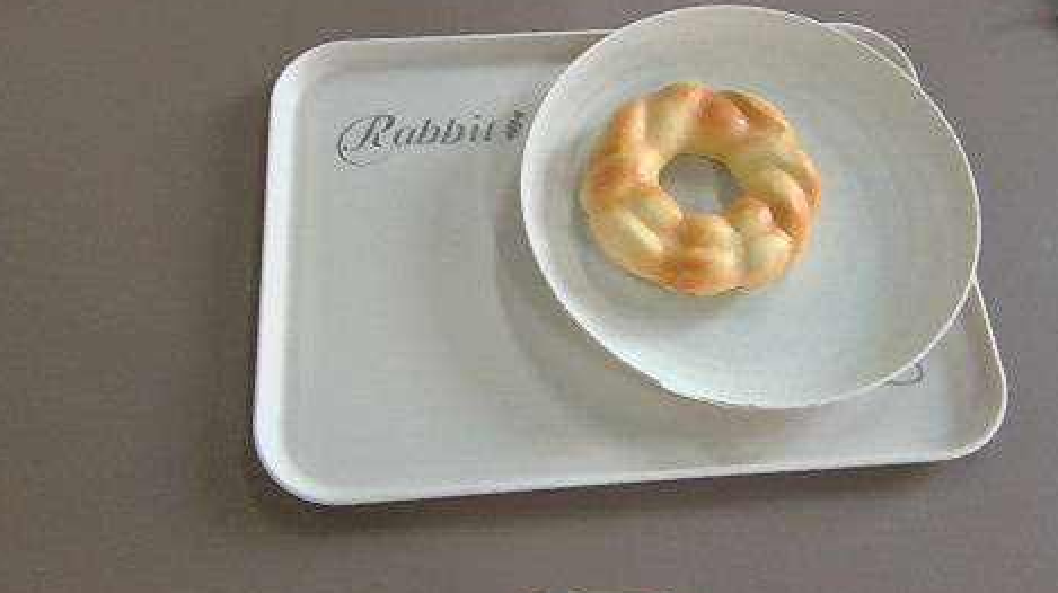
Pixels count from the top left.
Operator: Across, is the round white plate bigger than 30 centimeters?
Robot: No
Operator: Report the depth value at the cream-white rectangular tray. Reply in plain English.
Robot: I'd say 43.8 centimeters.
